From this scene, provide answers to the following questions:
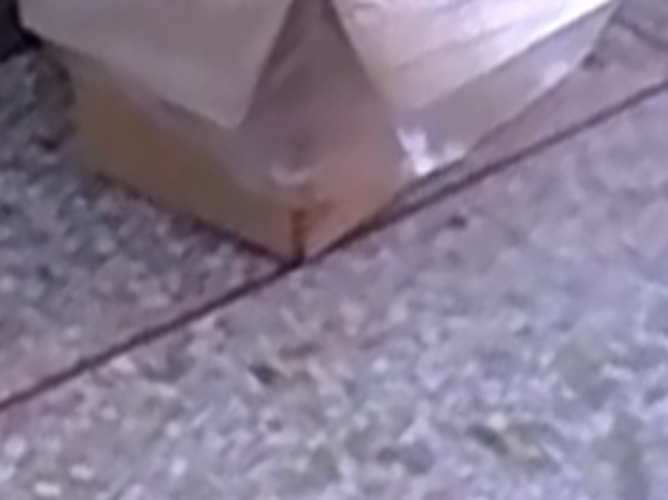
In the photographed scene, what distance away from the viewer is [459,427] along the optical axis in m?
1.62

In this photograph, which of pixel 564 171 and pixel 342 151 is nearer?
pixel 342 151

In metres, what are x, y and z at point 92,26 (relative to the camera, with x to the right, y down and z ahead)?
(-0.201, -0.185, 1.736)

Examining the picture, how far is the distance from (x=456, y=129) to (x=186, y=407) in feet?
1.08

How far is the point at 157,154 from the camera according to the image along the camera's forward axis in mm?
1732

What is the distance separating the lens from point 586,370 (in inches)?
66.17

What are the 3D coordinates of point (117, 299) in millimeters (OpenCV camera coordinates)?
(-182, 42, 1766)

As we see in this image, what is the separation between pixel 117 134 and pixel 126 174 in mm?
39

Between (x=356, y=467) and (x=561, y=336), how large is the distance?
0.24 m

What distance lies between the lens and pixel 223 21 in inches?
63.69

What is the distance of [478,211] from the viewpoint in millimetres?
1804

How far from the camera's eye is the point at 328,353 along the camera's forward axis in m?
1.67

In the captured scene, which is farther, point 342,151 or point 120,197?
point 120,197

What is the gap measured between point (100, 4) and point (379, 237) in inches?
11.99

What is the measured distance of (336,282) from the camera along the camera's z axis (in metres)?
1.73

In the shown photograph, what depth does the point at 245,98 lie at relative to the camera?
1.61 meters

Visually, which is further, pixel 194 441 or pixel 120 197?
pixel 120 197

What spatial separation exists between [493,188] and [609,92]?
0.20 metres

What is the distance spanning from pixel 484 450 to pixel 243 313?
24.0 cm

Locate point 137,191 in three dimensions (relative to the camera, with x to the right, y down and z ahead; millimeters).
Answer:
(-167, -50, 1785)

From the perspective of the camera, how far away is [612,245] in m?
1.78
